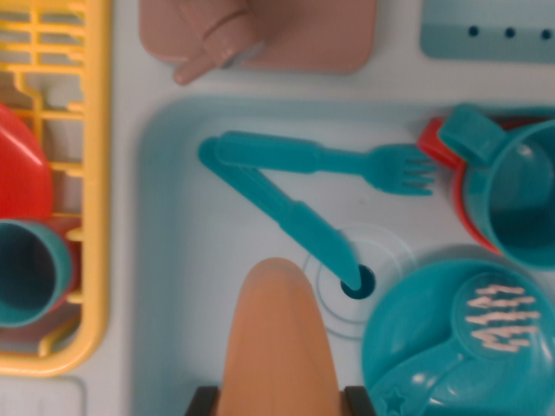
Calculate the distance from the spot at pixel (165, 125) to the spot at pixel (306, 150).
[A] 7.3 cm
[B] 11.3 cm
A
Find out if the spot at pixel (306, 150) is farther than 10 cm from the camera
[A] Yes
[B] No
A
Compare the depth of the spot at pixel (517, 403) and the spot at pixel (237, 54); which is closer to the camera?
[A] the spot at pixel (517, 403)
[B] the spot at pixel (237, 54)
B
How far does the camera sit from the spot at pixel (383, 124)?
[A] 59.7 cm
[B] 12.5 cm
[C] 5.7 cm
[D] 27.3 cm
D
